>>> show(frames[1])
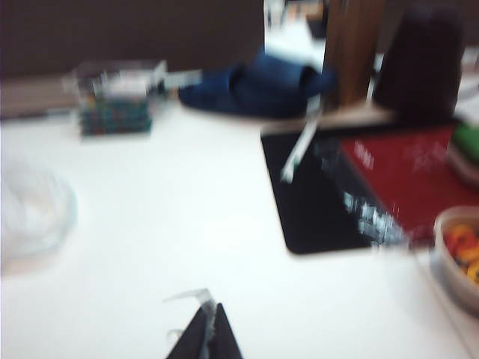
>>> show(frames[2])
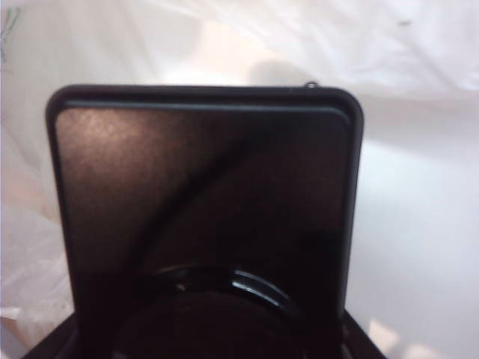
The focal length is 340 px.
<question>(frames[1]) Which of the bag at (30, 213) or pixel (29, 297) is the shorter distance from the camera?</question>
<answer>pixel (29, 297)</answer>
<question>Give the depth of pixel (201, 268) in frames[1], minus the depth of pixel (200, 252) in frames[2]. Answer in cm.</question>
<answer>30.0 cm</answer>
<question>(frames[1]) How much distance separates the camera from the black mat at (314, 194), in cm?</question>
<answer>~45.9 cm</answer>
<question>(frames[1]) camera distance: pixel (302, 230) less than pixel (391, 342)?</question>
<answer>no</answer>
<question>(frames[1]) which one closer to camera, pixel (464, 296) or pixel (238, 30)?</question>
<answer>pixel (464, 296)</answer>
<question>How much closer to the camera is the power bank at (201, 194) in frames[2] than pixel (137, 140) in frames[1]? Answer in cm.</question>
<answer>52.5 cm</answer>
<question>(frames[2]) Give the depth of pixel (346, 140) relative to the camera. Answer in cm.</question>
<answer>~7.5 cm</answer>
